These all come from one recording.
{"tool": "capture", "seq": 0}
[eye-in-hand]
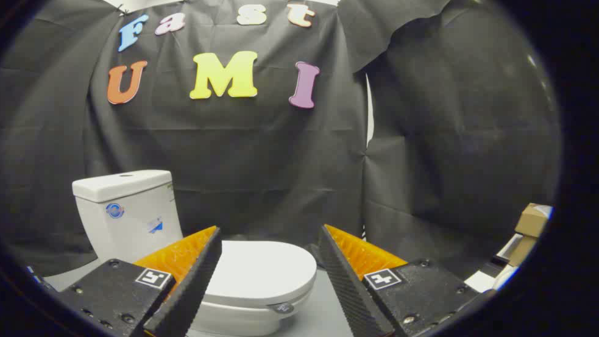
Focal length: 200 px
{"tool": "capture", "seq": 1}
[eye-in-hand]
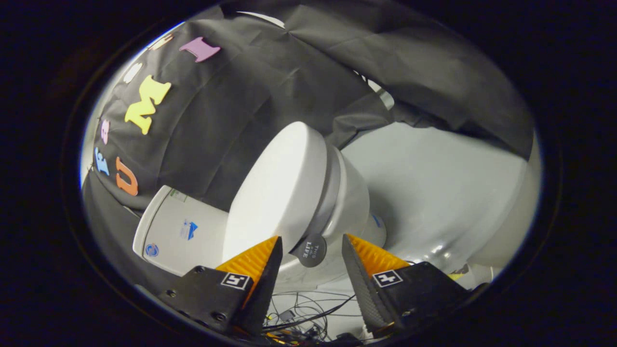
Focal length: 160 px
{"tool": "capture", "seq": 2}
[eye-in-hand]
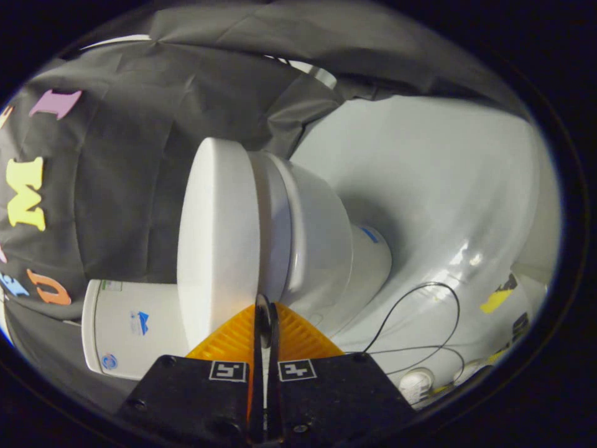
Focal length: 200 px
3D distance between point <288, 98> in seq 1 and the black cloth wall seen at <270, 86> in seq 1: 6 inches
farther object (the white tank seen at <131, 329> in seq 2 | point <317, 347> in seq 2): the white tank seen at <131, 329> in seq 2
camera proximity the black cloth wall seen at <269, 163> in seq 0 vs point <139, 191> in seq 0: point <139, 191> in seq 0
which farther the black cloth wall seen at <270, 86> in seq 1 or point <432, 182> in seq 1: the black cloth wall seen at <270, 86> in seq 1
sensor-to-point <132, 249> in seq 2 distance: 31 inches
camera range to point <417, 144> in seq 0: 26 inches
